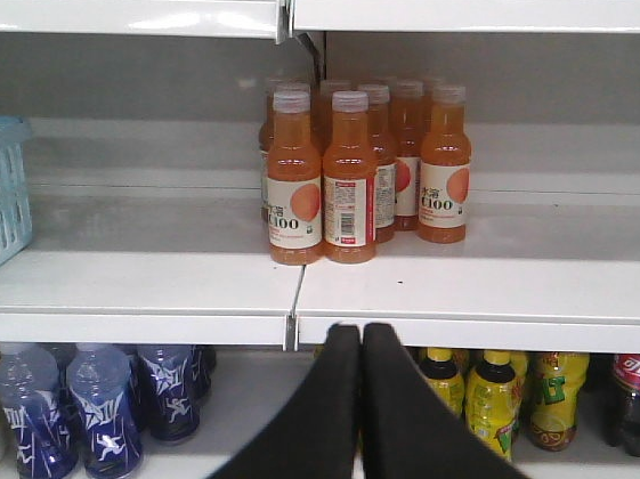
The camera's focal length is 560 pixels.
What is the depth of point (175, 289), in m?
0.61
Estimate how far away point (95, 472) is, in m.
0.72
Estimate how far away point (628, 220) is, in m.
0.81
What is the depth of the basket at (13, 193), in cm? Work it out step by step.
Actual span ≈ 15.9 cm
Endpoints: (13, 118), (13, 254)
Span in the image = 254 − 118 = 136 px
Distance from the camera = focal length × actual span ÷ span in the image = 560 × 15.9 ÷ 136 = 65.5 cm
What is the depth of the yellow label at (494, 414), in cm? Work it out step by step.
Actual span ≈ 5.6 cm
Endpoints: (466, 413), (514, 416)
Span in the image = √((514 − 466)² + (416 − 413)²) = 48 px
Distance from the camera = focal length × actual span ÷ span in the image = 560 × 5.6 ÷ 48 = 65.3 cm
